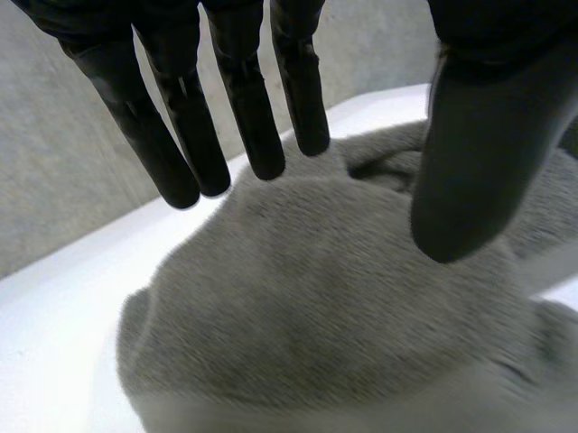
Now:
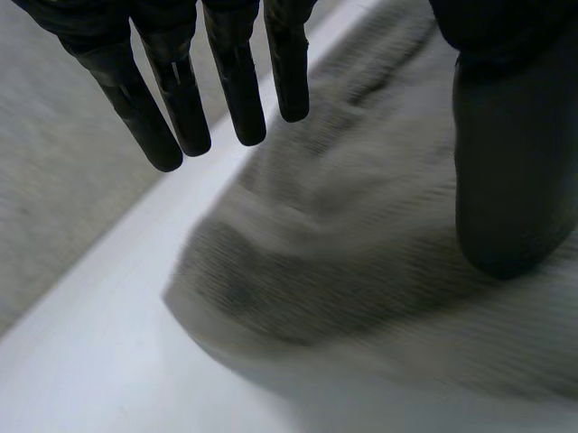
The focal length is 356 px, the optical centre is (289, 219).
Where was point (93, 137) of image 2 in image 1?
[69, 169]
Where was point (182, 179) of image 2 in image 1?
[130, 222]
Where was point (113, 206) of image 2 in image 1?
[67, 227]
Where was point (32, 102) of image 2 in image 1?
[28, 132]
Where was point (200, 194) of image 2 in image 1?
[133, 241]
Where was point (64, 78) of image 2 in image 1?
[61, 120]
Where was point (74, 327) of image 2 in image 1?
out of view
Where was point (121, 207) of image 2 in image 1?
[74, 230]
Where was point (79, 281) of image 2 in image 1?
[11, 284]
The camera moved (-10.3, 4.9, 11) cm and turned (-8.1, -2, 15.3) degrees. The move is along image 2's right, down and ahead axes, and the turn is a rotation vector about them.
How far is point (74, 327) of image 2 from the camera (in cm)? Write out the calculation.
Same point in image 1: out of view, so can't triangulate
Estimated depth: about 37.6 cm
